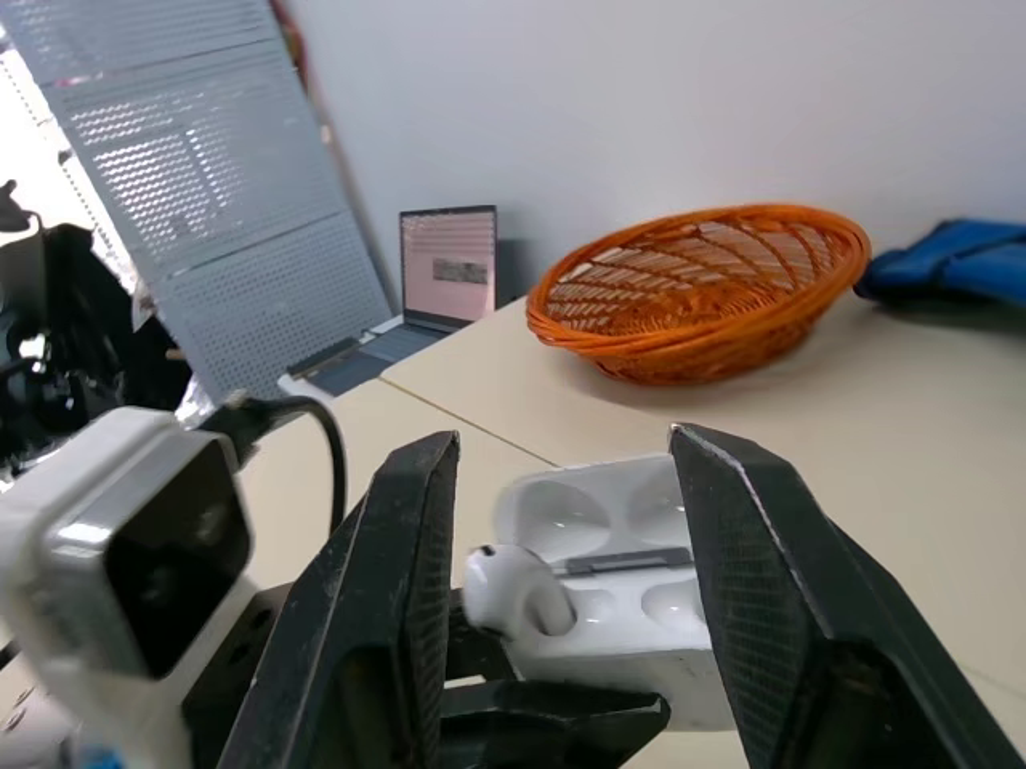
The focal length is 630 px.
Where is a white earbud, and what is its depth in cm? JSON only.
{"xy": [515, 593], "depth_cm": 11.8}
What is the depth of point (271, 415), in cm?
18.7
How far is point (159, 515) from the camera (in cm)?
12.8
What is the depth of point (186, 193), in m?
1.42
